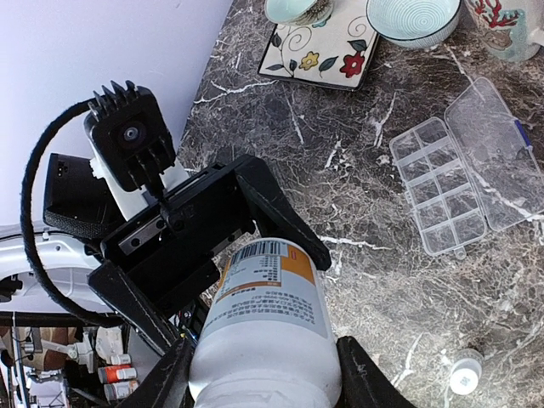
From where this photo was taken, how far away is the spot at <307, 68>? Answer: around 38.3 cm
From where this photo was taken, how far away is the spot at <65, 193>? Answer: around 18.4 cm
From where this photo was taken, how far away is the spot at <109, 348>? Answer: around 79.0 cm
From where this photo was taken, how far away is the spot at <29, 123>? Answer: around 46.2 cm
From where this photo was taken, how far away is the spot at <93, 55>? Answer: around 50.0 cm
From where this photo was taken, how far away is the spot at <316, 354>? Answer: around 7.4 cm
